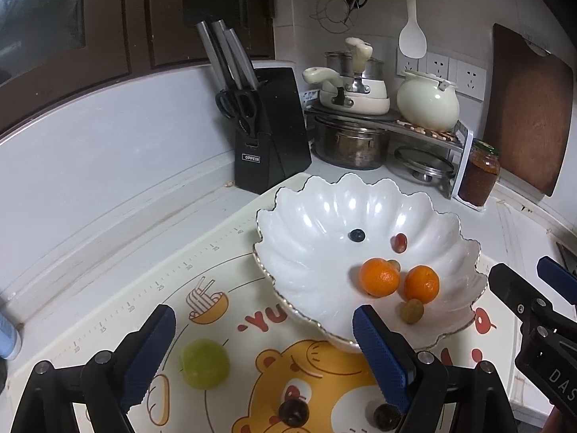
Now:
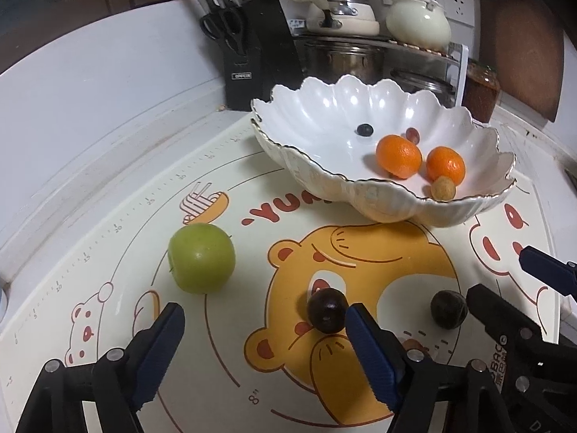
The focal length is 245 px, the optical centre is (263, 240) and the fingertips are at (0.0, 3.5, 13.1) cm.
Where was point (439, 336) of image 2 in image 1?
out of view
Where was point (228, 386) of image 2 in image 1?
out of view
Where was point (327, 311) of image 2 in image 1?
[292, 415]
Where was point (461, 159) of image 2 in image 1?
[437, 279]
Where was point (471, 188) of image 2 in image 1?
[440, 305]
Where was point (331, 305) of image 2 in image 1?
[296, 412]
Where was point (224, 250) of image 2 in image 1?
[220, 360]
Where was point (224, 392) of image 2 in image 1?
out of view
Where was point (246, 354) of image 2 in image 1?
out of view
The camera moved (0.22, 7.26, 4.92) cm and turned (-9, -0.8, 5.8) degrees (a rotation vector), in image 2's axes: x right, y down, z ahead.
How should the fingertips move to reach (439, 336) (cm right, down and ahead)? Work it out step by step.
Match in image 1: out of view, so can't triangulate
Estimated depth ≈ 12.5 cm
Right of the camera ≈ 11.9 cm
Down from the camera ≈ 6.5 cm
Offset = (right, down, depth) - fingertips = (11.9, 6.5, 12.5) - (0.0, 3.5, 13.1) = (11.9, 3.0, -0.6) cm
Is that point where the fingertips would close? no
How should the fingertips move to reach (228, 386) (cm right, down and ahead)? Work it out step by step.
Match in image 1: out of view, so can't triangulate
Estimated depth ≈ 12.9 cm
Right of the camera ≈ -2.1 cm
Down from the camera ≈ 8.8 cm
Offset = (right, down, depth) - fingertips = (-2.1, 8.8, 12.9) - (0.0, 3.5, 13.1) = (-2.1, 5.3, -0.2) cm
Is that point where the fingertips would close? no
